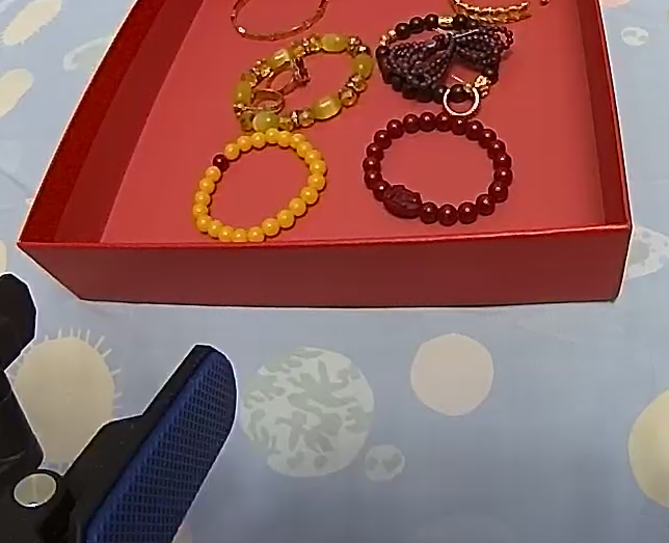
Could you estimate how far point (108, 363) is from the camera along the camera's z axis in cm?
27.1

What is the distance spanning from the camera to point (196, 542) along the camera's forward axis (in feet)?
0.728

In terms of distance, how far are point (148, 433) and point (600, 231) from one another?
0.476 feet

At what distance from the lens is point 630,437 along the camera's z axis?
0.194 metres

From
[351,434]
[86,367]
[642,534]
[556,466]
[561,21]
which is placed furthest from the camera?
[561,21]

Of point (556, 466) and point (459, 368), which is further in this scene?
point (459, 368)

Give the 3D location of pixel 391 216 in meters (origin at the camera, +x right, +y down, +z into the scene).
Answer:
(0.023, -0.023, 0.266)

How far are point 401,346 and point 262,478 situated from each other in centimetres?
7.2

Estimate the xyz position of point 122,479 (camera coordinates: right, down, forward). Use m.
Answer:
(-0.029, 0.028, 0.080)

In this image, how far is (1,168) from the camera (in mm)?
364

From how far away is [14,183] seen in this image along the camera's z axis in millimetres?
354

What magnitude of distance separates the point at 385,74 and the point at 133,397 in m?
0.191

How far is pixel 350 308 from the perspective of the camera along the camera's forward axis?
9.88 inches

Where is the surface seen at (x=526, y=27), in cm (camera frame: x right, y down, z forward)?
(9.5, -12.4, 29.9)

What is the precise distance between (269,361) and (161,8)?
0.221 m

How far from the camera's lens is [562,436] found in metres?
0.202

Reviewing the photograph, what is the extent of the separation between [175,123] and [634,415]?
0.263 m

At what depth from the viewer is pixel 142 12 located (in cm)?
32.9

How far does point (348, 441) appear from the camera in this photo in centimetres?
22.5

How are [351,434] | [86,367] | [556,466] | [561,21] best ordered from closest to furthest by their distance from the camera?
[556,466] < [351,434] < [86,367] < [561,21]

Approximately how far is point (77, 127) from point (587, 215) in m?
0.234

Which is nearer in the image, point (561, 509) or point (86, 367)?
point (561, 509)

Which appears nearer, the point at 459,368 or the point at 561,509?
the point at 561,509
